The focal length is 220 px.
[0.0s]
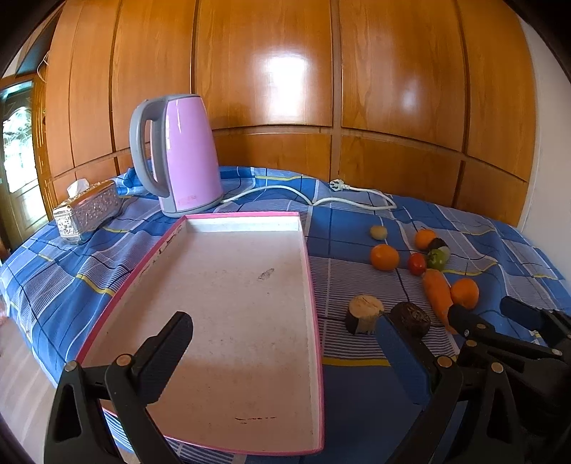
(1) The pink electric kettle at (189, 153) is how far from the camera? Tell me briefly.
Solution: Somewhere near 34.9 cm.
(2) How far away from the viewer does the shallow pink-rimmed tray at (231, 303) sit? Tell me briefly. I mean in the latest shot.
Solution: Roughly 20.8 cm.
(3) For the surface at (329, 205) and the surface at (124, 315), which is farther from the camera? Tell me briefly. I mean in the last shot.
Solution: The surface at (329, 205) is further away.
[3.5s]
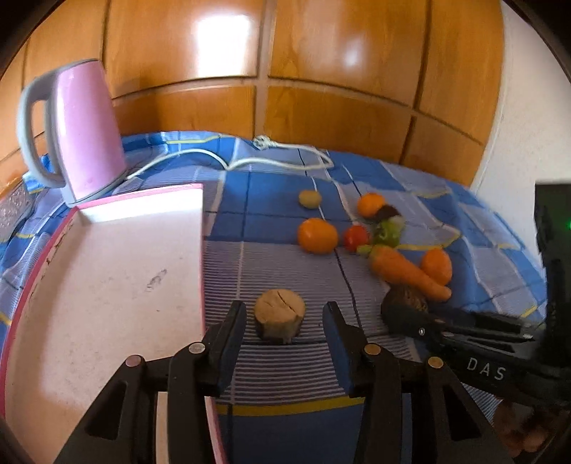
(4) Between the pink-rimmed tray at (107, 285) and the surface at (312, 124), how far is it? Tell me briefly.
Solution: About 47.8 cm.
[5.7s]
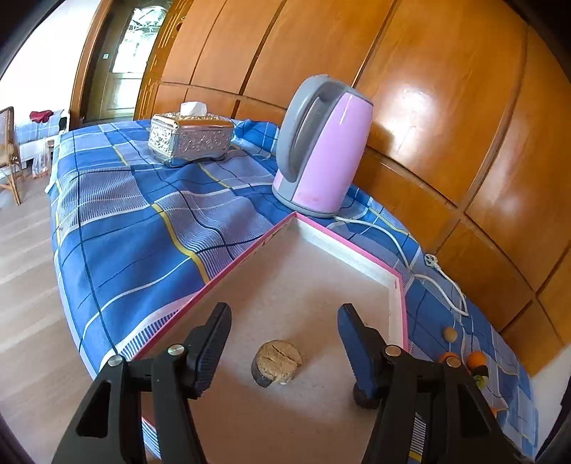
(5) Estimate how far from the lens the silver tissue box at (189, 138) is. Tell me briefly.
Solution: About 36.8 cm.
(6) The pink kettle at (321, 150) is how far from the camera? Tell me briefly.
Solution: Estimated at 32.6 cm.
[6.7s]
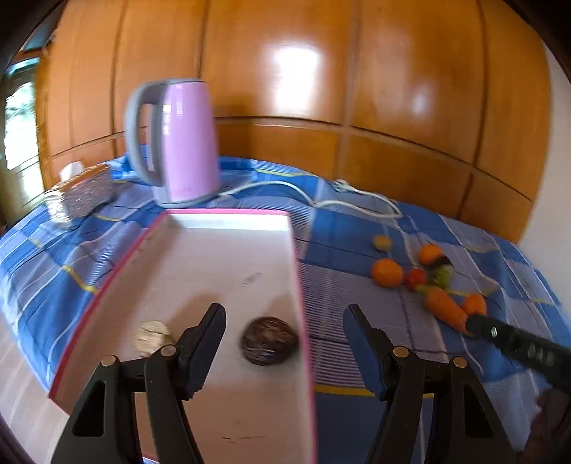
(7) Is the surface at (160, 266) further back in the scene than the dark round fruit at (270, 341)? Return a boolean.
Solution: True
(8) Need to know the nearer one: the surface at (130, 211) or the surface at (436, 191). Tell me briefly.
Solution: It's the surface at (130, 211).
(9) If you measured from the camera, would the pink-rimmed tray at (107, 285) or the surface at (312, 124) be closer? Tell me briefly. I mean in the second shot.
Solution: The pink-rimmed tray at (107, 285), I think.
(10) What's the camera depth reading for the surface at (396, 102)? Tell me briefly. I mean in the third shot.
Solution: I'd estimate 39.7 cm.
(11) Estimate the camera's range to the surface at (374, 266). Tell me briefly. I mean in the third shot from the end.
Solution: The surface at (374, 266) sits about 19.0 cm away.
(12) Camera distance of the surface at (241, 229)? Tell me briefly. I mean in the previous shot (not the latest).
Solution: Maybe 28.2 cm.
